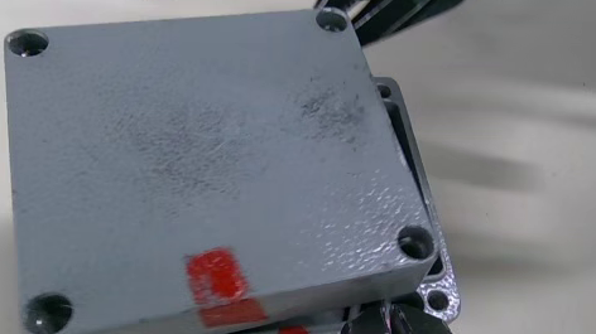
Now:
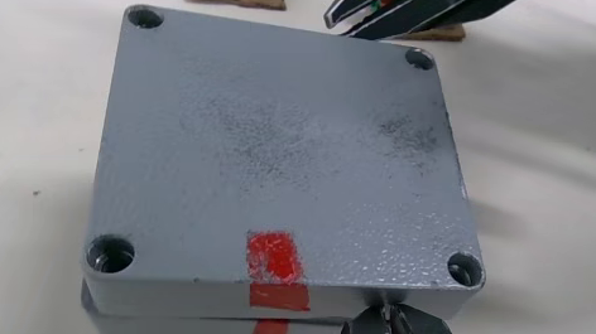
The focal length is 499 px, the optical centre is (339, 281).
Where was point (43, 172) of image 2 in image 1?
hidden
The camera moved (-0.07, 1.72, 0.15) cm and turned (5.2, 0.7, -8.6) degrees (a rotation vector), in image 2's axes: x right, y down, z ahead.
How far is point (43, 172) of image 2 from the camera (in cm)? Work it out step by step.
Match in image 1: hidden, so can't triangulate
Estimated depth ~ 15.2 cm
